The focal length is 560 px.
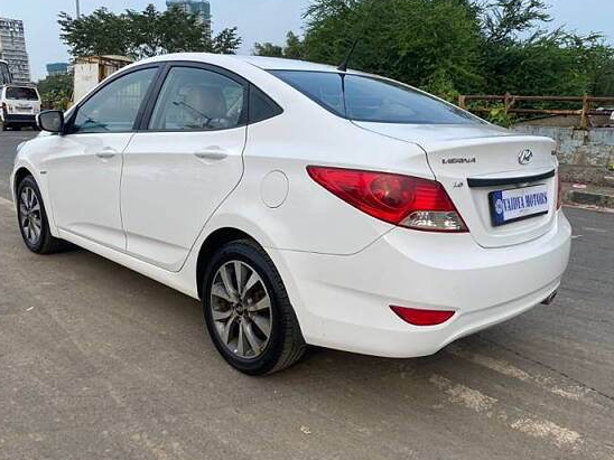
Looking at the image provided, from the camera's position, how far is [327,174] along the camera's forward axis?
2.35m

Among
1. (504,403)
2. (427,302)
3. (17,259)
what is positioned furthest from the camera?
(17,259)

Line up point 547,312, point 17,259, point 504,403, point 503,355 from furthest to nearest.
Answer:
point 17,259 > point 547,312 > point 503,355 > point 504,403

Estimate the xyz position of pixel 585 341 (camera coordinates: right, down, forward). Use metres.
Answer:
(1.67, 0.67, 3.37)

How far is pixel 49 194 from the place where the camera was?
4.37 metres

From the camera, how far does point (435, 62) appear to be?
1910 cm

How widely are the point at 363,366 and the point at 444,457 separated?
0.81 meters

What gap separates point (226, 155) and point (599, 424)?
212 centimetres

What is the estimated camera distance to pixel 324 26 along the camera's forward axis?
21710mm

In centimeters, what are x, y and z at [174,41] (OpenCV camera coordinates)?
(-948, -1343, 4044)

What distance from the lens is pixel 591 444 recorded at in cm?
236

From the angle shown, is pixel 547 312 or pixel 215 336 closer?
pixel 215 336

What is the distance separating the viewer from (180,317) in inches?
141

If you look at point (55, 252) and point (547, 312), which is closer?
point (547, 312)

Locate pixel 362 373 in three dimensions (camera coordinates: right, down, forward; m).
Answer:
(0.29, 0.75, 2.94)

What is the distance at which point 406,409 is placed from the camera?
261 cm

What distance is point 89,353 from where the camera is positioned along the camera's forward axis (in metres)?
3.07

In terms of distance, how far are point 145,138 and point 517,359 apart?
2.48 m

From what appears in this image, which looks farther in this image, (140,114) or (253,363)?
(140,114)

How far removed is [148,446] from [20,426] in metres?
0.58

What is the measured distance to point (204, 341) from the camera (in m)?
3.24

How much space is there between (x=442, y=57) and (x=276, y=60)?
56.3 feet

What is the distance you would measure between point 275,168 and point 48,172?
258 cm
